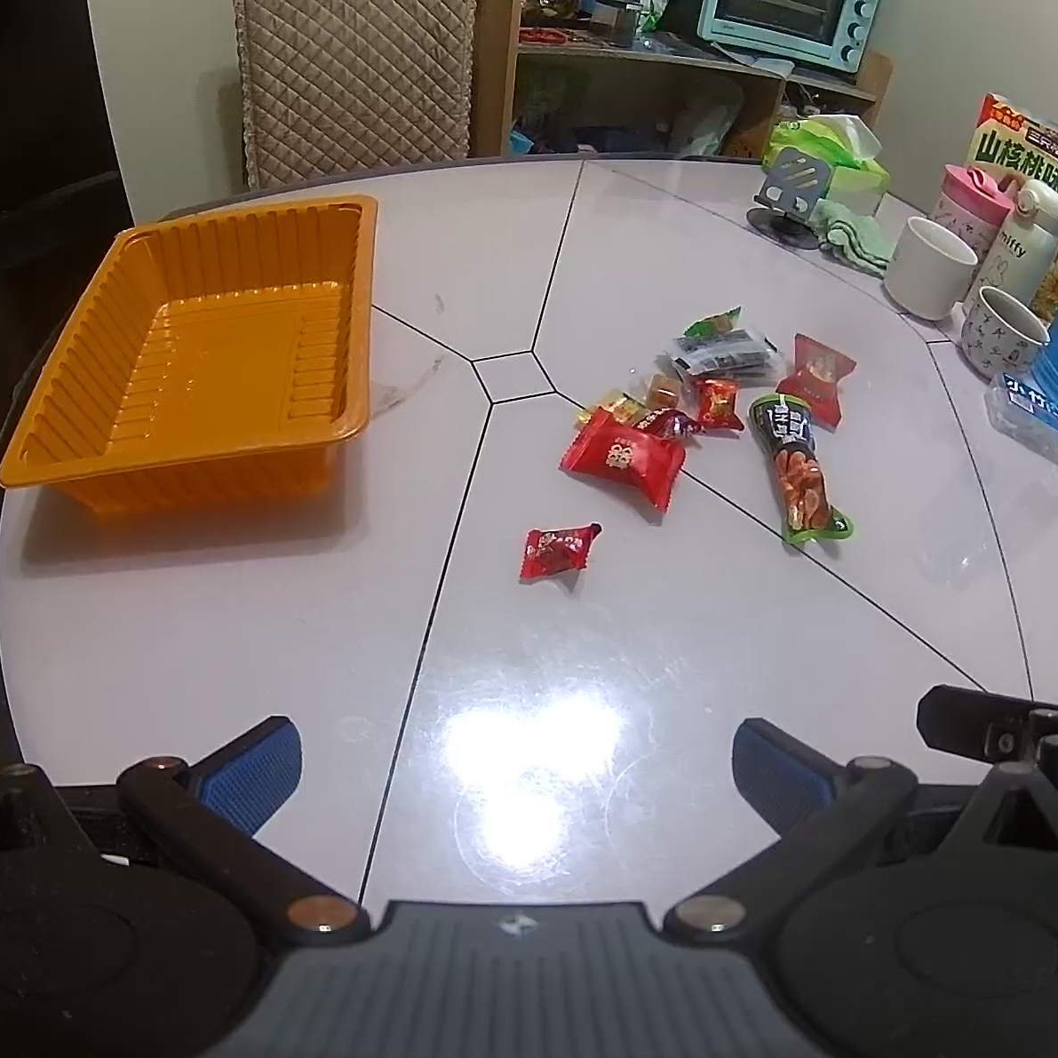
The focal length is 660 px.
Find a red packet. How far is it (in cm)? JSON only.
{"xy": [610, 450], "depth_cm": 37.5}
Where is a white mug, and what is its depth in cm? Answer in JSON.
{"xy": [931, 266], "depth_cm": 50.3}
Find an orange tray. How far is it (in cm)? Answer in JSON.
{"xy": [205, 370], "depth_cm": 42.2}
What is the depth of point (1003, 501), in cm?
42.4
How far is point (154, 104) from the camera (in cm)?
99.8
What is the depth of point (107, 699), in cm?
29.1
